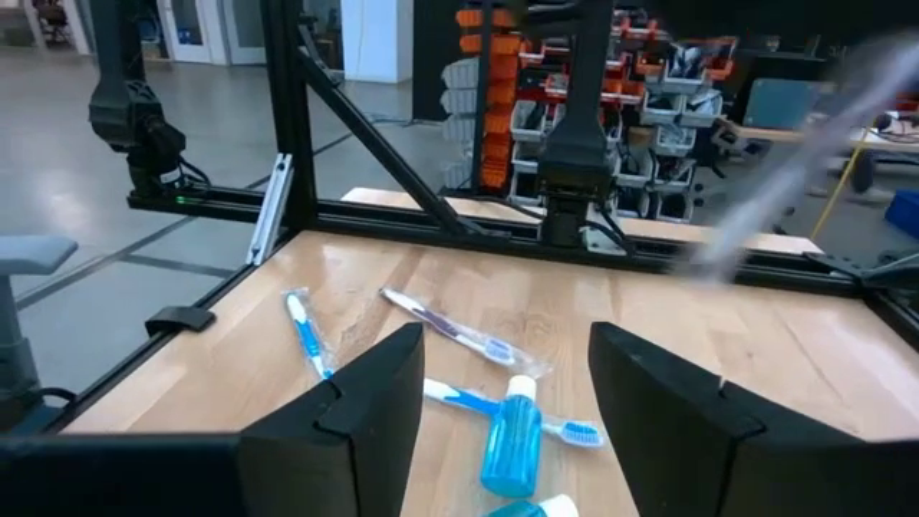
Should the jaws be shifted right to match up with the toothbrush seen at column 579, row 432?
yes
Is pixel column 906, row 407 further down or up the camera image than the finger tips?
In the camera image, pixel column 906, row 407 appears further down.
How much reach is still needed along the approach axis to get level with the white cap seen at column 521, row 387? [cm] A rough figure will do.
Only counting the approach direction, the white cap seen at column 521, row 387 is forward of the fingertip plane by 21 centimetres.
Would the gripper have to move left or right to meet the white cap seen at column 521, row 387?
In this image, the white cap seen at column 521, row 387 sits on the gripper's right.
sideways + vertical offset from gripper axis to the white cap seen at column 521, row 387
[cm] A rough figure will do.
In the end effector's frame, pointing the fingers straight at the white cap seen at column 521, row 387 calls for a shift of 4 centimetres to the right and 17 centimetres down.
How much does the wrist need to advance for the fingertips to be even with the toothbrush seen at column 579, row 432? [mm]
The remaining forward travel before the fingers are even with the toothbrush seen at column 579, row 432 is 177 millimetres.
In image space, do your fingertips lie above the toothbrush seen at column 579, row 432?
Yes.
